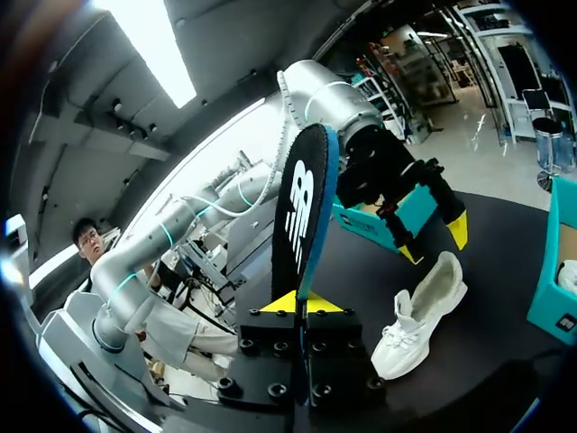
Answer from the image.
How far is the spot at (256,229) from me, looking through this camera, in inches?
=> The camera is 64.4 in from the spot at (256,229).
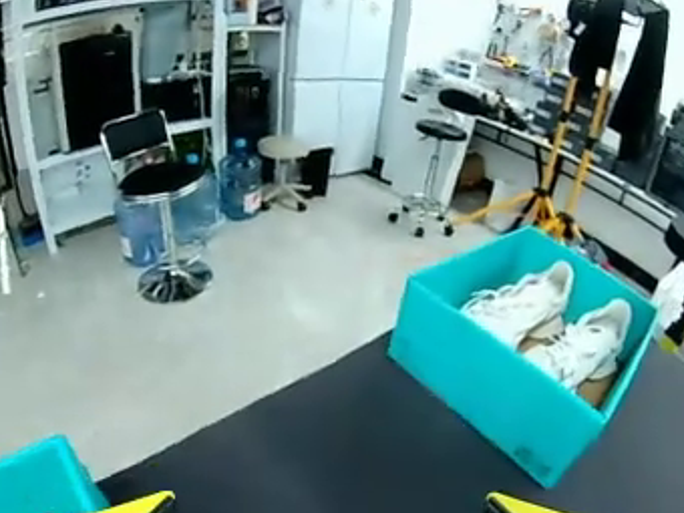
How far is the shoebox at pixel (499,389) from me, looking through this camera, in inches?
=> The camera is 18.1 in from the shoebox at pixel (499,389).
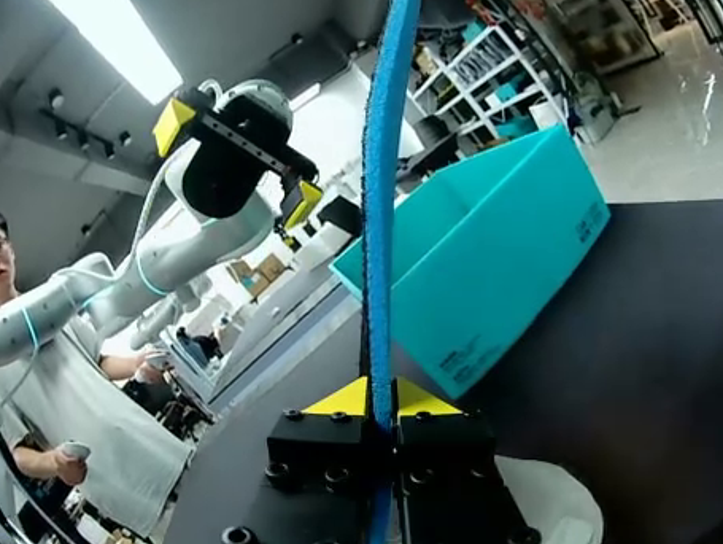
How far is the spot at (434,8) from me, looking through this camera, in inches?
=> The camera is 95.8 in from the spot at (434,8).
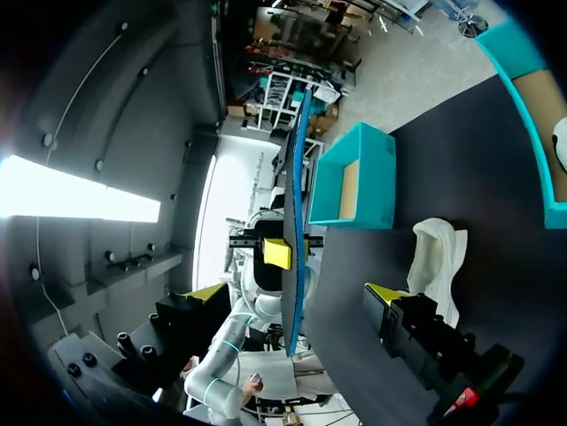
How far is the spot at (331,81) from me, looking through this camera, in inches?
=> The camera is 98.7 in from the spot at (331,81).
